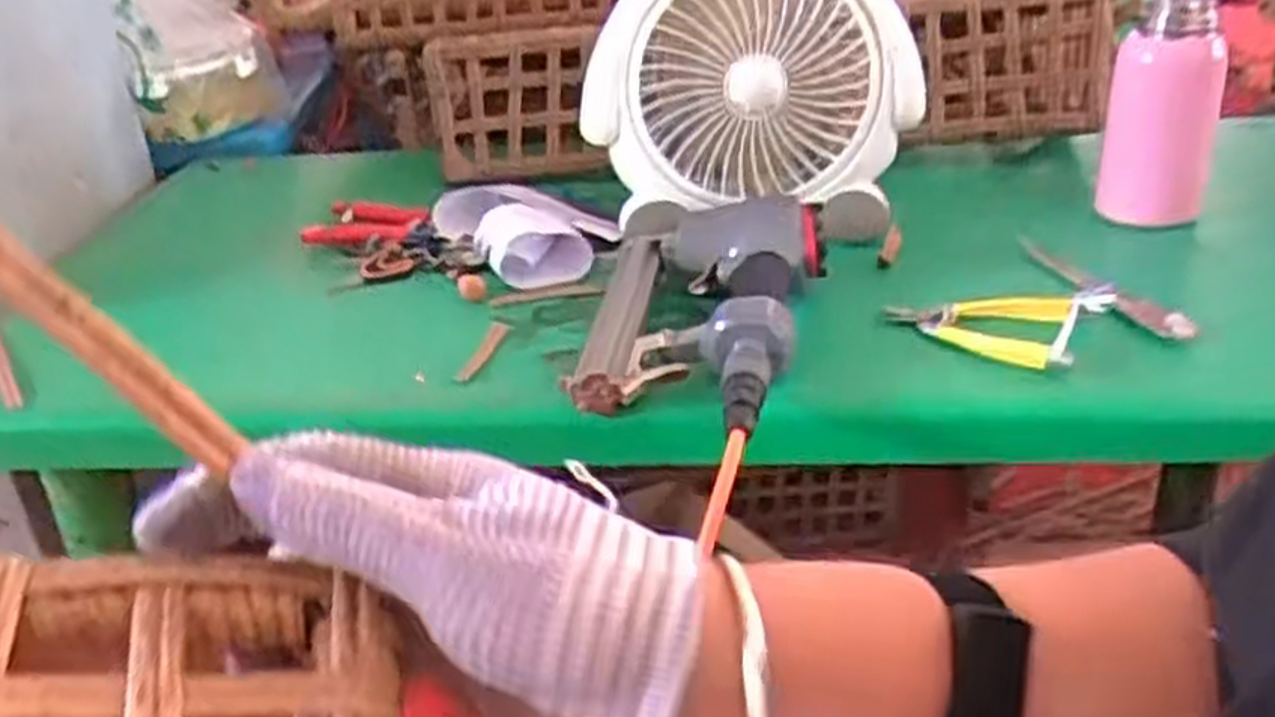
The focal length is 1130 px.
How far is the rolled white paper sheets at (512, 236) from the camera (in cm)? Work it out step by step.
Edges: (436, 201), (592, 267)
Real size ≈ 14.0 cm
Size in the image = √((592 - 436)² + (267 - 201)²) = 169 px
Depth = focal length · real size / size in the image = 1130 · 14.0 / 169 = 93.6 cm
